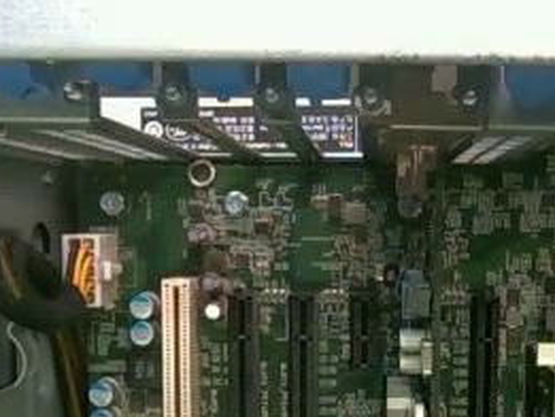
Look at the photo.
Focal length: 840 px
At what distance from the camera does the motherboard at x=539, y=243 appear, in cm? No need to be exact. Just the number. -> 28
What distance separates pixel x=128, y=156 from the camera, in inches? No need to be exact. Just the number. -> 11
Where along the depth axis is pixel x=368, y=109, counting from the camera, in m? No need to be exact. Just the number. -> 0.18
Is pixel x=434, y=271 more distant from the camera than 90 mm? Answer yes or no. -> Yes.
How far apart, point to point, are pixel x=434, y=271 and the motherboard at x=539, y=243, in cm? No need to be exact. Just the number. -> 7
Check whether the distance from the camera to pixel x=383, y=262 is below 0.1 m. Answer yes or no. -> No.
